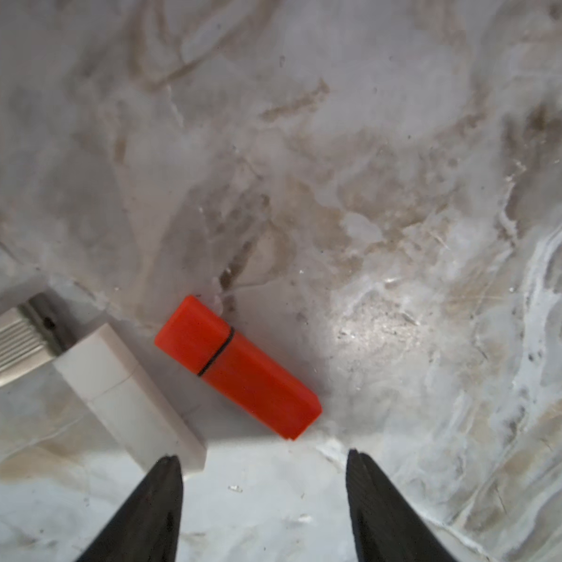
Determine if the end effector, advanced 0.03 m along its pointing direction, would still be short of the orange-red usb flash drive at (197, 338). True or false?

false

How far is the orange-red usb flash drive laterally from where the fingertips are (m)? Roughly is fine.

About 0.02 m to the left.

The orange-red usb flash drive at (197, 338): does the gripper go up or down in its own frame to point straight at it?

Move up.

